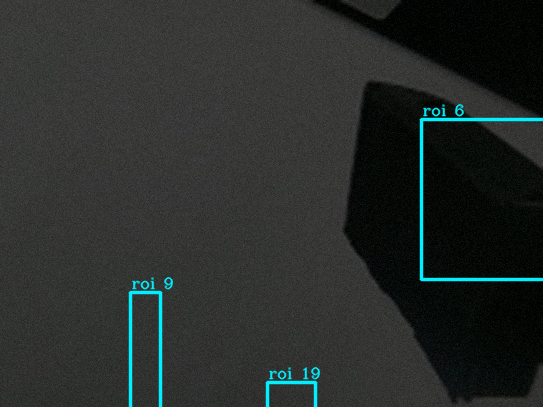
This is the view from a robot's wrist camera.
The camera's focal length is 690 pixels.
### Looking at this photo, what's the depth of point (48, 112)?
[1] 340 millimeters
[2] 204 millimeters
2

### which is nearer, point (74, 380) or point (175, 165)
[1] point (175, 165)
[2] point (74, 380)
2

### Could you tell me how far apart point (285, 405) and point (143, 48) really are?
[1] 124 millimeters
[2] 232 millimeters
1

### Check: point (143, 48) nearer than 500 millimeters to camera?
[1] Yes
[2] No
1

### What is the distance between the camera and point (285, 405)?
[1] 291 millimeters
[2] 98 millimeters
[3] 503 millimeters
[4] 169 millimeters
4

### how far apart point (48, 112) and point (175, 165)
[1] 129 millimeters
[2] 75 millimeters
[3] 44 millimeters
3

